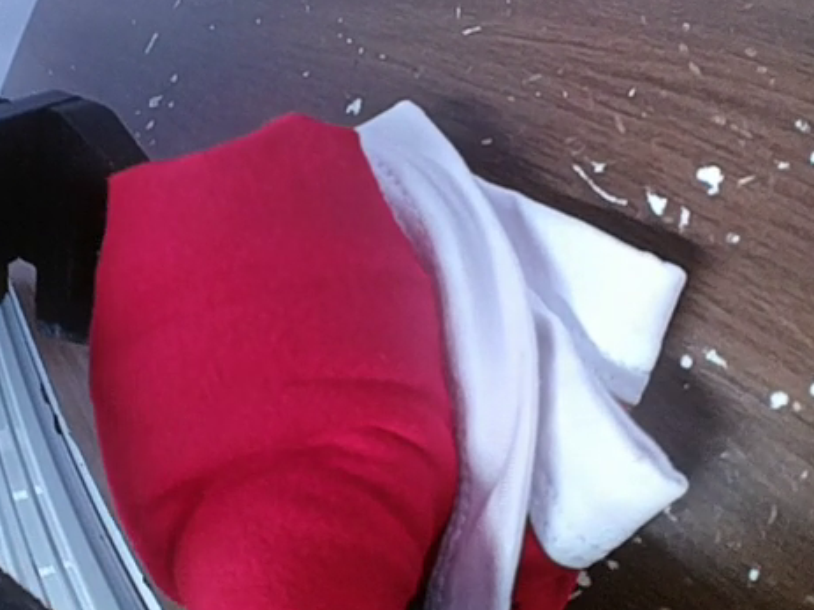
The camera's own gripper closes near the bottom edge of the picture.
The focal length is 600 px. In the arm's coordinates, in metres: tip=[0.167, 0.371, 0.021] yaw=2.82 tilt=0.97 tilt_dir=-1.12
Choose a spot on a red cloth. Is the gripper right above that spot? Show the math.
Red cloth: at (283, 398)
Spot straight below the gripper: (403, 586)
Gap right in the picture: about 0.016 m (measured in the arm's xy plane; from this camera angle, the point appears left of the landing spot)
Gap up in the picture: about 0.036 m
Picture right, in the arm's axes = (cos(yaw), sin(yaw)) = (cos(2.82), sin(2.82)) = (-0.949, 0.316)
Picture up, in the arm's axes = (-sin(yaw), cos(yaw)) = (-0.316, -0.949)
Move = gap right * picture right + gap up * picture up = 0.016 * (-0.949, 0.316) + 0.036 * (-0.316, -0.949) = (-0.027, -0.029) m
New position = tip + move = (0.167, 0.371) + (-0.027, -0.029) = (0.140, 0.342) m
Distance to move = sqrt((-0.027)^2 + (-0.029)^2) = 0.040 m
Lined up (within 0.02 m)? 0.040 >= 0.02, so no
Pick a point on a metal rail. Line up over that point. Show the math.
Metal rail: at (55, 521)
Spot straight below the gripper: (403, 586)
Gap right in the picture: about -0.187 m
Gap up in the picture: about -0.013 m (measured in the arm's xy plane; from this camera angle, the point appears above the landing spot)
Picture right, in the arm's axes = (cos(yaw), sin(yaw)) = (cos(2.82), sin(2.82)) = (-0.949, 0.316)
Picture up, in the arm's axes = (-sin(yaw), cos(yaw)) = (-0.316, -0.949)
Move = gap right * picture right + gap up * picture up = -0.187 * (-0.949, 0.316) + (-0.013) * (-0.316, -0.949) = (0.182, -0.047) m
New position = tip + move = (0.167, 0.371) + (0.182, -0.047) = (0.349, 0.324) m
Distance to move = sqrt(0.182^2 + (-0.047)^2) = 0.188 m
Lined up before moving (within 0.02 m)? 0.188 >= 0.02, so no
